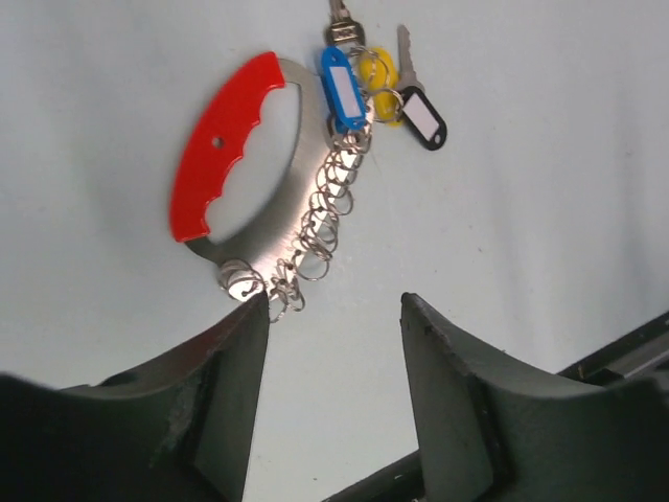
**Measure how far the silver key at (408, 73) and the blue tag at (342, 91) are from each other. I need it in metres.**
0.051 metres or so.

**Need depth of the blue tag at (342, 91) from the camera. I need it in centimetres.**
About 23.9 centimetres from the camera.

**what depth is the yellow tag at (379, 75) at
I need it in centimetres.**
I'd say 25.2 centimetres.

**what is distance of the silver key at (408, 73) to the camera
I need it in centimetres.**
It's about 26.0 centimetres away.

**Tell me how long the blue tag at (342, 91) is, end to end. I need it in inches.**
1.9 inches end to end.

